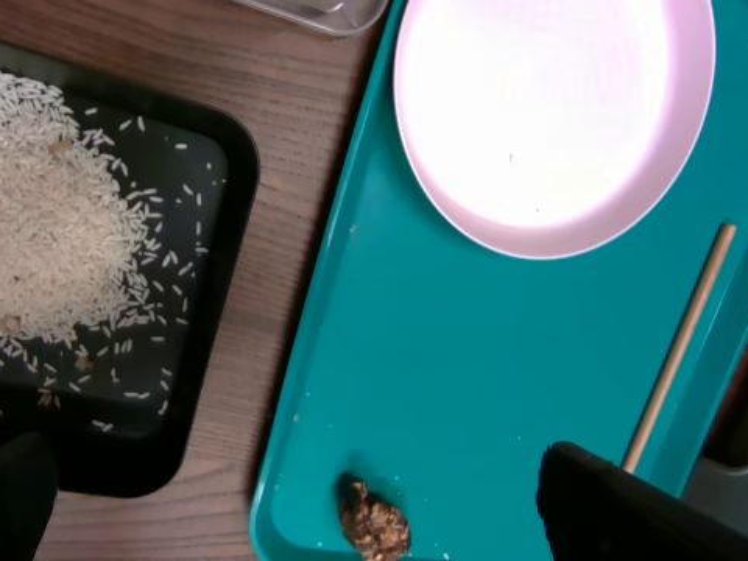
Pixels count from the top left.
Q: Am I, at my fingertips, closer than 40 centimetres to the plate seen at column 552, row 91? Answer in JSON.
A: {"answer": true}
